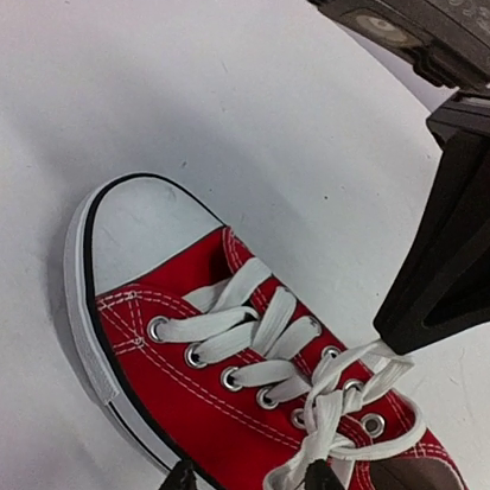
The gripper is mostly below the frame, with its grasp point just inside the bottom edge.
[request] Side offset from my fingertips to the shoe at (207, 358) (centimetres)? Use a full sentence.
[reply] The TCP must translate sideways to align with the shoe at (207, 358), by 1.8 cm left.
[request] How far past the fingertips, in the pointing direction, is the shoe at (207, 358) (centimetres)? Use a full sentence.
[reply] Depth-wise, along the approach, the shoe at (207, 358) lies in front of the fingers by 5.3 cm.
